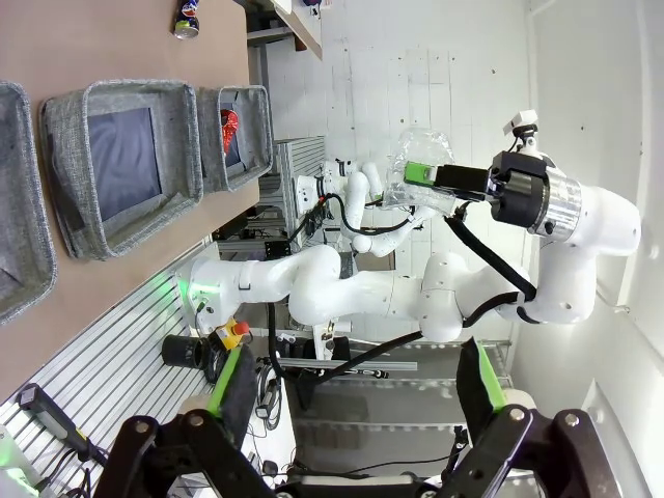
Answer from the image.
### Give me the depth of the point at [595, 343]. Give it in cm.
Around 217.8 cm

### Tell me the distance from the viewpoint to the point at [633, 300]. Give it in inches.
Around 68.4 in

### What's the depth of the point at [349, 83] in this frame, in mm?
Around 3405 mm

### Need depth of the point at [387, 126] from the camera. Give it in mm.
Around 3484 mm

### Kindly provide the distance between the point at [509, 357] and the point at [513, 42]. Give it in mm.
Around 3498 mm

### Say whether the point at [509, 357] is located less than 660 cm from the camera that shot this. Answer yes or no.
Yes

